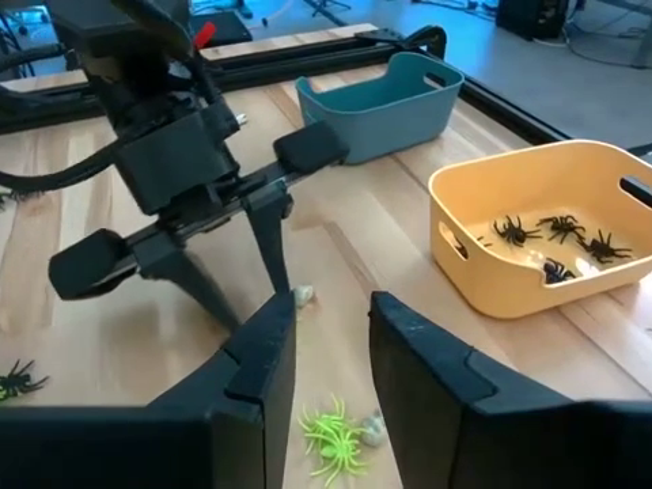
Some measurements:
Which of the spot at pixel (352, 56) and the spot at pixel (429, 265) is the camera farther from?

the spot at pixel (352, 56)

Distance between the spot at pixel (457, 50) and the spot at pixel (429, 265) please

roughly 311.7 centimetres

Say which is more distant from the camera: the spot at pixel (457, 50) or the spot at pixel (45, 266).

the spot at pixel (457, 50)

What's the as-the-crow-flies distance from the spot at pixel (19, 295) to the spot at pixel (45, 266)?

roughly 3.0 centimetres

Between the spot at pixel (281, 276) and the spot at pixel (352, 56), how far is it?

roughly 43.7 centimetres

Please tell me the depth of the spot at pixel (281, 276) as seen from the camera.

roughly 26.8 centimetres

